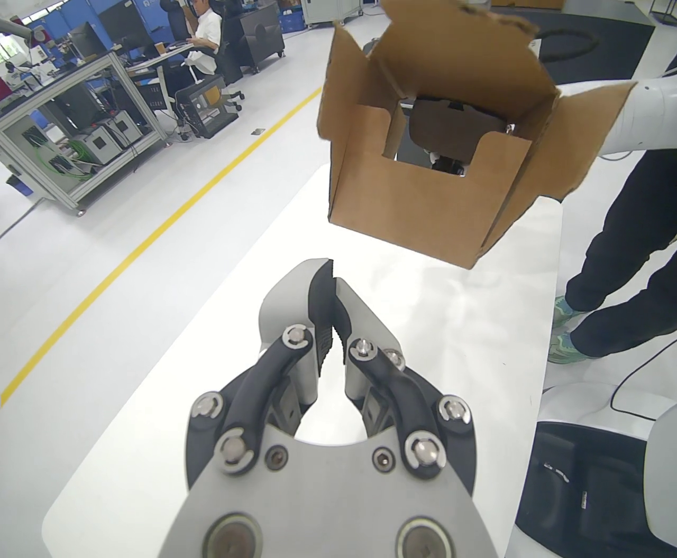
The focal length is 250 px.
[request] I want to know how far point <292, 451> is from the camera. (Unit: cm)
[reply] Looks like 6.8 cm.
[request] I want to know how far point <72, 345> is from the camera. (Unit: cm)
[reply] Looks like 139.7 cm.
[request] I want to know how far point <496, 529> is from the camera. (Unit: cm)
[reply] Looks like 26.5 cm.
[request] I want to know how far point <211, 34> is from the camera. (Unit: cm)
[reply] Looks like 231.9 cm.
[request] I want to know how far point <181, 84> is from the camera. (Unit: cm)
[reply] Looks like 239.6 cm.
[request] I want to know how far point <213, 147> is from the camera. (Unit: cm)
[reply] Looks like 240.6 cm.
